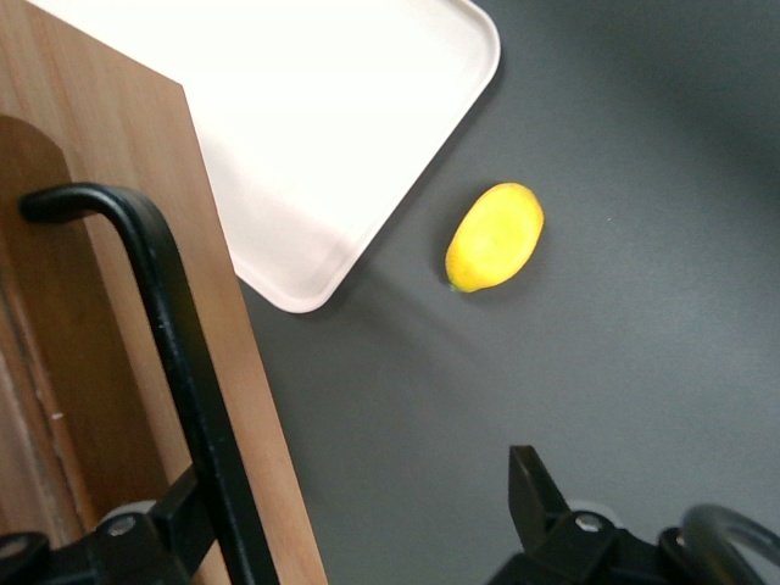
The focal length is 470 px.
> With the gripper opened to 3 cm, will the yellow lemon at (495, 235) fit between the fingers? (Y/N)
N
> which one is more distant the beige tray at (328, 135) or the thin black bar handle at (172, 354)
the beige tray
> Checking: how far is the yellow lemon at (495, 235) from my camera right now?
approx. 32.8 cm
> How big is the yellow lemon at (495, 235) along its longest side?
approx. 8.6 cm
